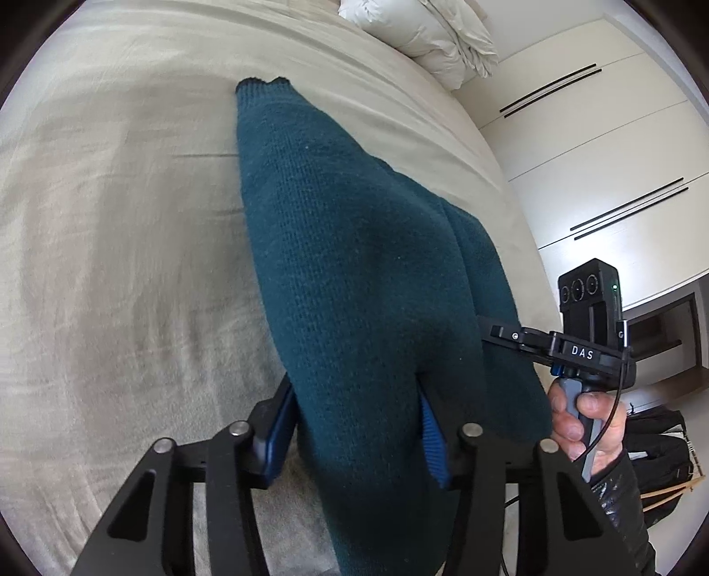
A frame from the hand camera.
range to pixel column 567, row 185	116.5 cm.
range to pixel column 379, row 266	11.3 cm.
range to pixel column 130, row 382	7.5 cm.
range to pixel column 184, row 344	9.5 cm.
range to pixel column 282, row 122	12.4 cm.
